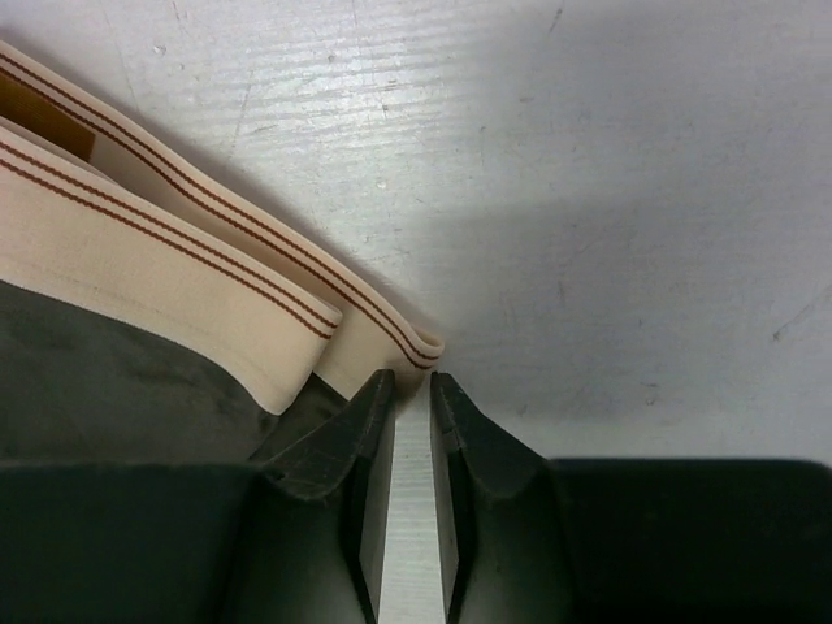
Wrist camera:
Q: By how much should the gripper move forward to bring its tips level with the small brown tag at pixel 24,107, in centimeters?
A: 4.4 centimeters in the pointing direction.
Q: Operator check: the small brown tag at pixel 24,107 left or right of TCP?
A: Left!
